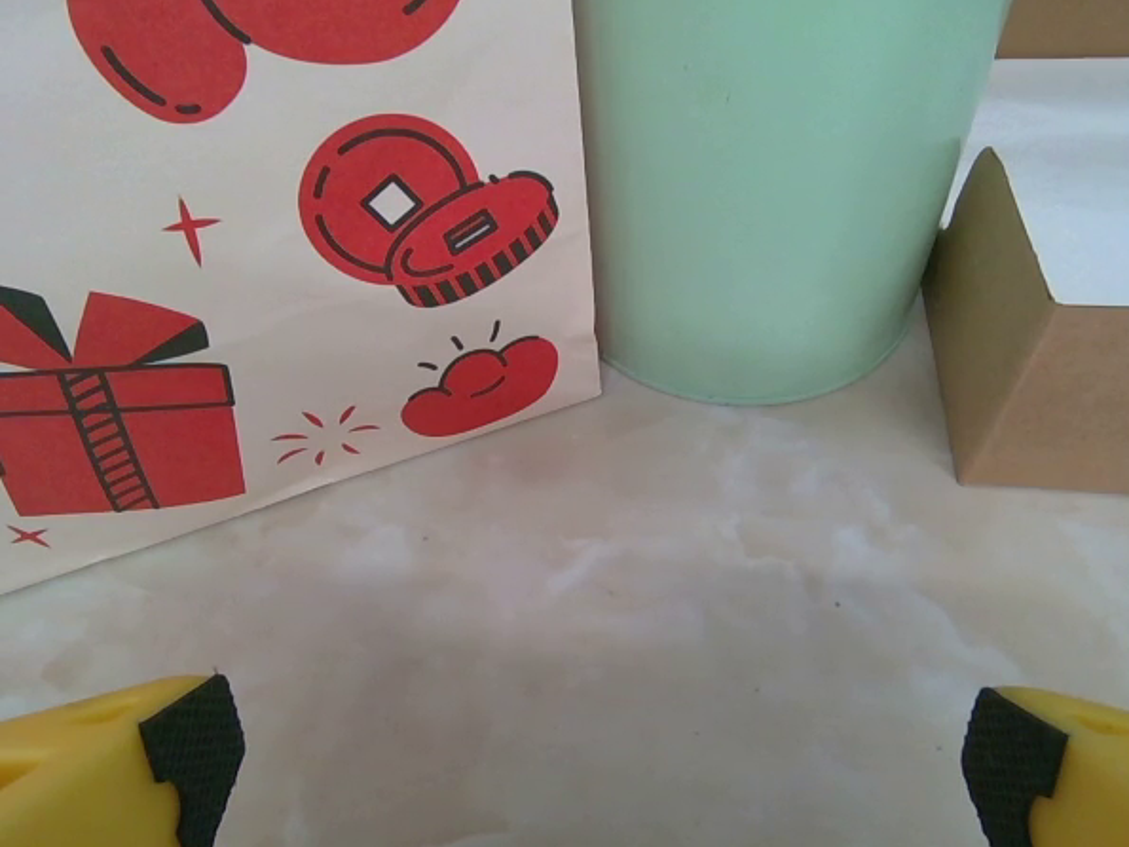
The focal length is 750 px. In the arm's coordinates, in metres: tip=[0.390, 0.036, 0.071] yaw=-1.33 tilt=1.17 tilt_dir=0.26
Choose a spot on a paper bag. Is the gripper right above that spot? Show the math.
Paper bag: at (285, 232)
Where the gripper would land: (613, 838)
Error right in the picture ≈ -0.059 m
Error up in the picture ≈ 0.086 m
Picture right, in the arm's axes = (cos(yaw), sin(yaw)) = (cos(-1.33), sin(-1.33)) = (0.238, -0.971)
Picture up, in the arm's axes = (-sin(yaw), cos(yaw)) = (0.971, 0.238)
Move = error right · picture right + error up · picture up = -0.059 · (0.238, -0.971) + 0.086 · (0.971, 0.238) = (0.069, 0.078) m
Target = tip + move = (0.390, 0.036) + (0.069, 0.078) = (0.459, 0.114) m
Length of the move = √(0.069² + 0.078²) = 0.104 m
Lined up (within 0.02 m)? 0.104 ≥ 0.02, so no
